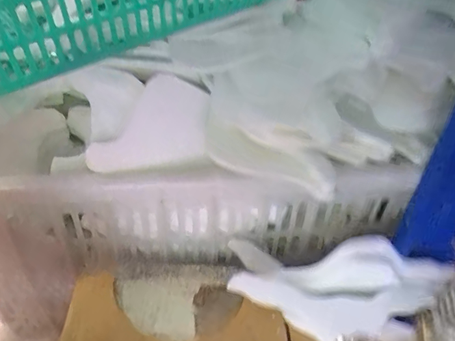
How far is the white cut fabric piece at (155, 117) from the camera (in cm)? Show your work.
Edges: (85, 157), (207, 157)
Actual size ≈ 16.0 cm
Size in pixels = 207 - 85 = 122 px
Focal length ≈ 440 px
Distance from the camera = focal length × actual size / size in pixels = 440 × 16.0 / 122 = 57.7 cm
